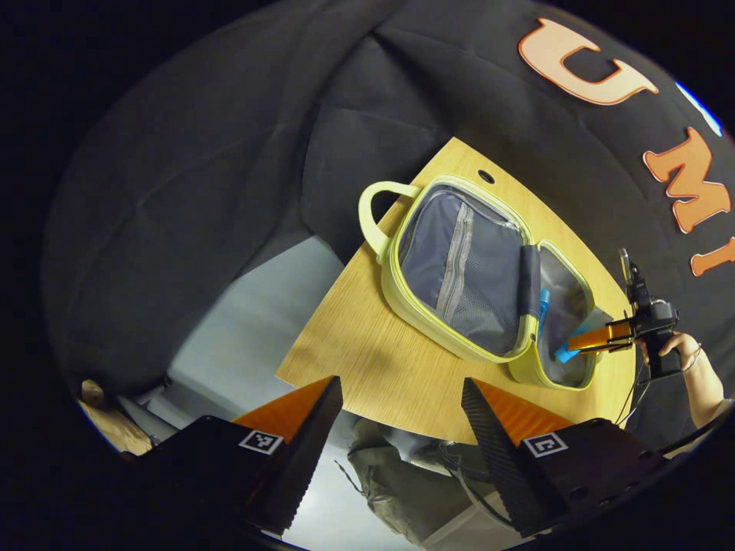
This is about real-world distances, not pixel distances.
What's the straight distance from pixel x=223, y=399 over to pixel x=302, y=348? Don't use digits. Eight hundred eighty-seven millimetres.
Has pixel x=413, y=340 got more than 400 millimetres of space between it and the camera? Nope.
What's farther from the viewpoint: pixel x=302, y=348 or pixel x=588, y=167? Pixel x=588, y=167.
